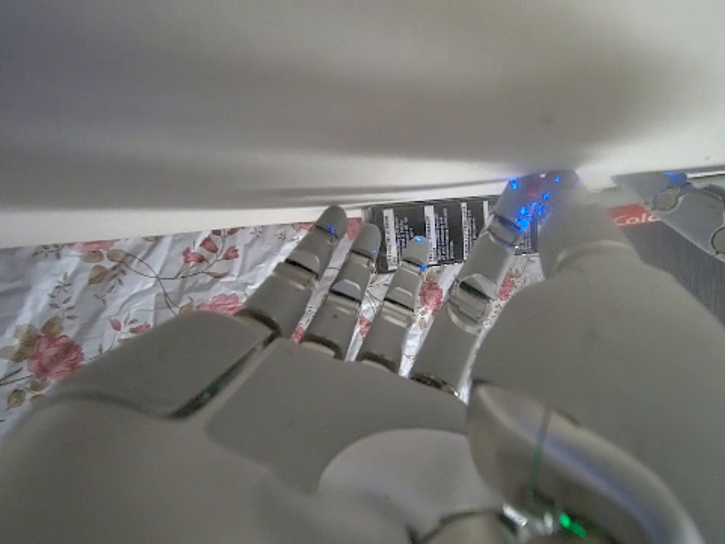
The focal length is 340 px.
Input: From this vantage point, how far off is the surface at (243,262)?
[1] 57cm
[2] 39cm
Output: 1
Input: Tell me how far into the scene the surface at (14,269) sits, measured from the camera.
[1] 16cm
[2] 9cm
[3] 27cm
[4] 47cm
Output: 4
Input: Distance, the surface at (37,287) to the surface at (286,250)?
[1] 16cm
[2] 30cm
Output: 2
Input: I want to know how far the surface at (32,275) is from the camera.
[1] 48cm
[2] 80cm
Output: 1
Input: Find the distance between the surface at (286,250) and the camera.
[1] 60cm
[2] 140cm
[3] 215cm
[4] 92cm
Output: 1
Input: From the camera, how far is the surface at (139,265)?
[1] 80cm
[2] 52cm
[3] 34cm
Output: 2
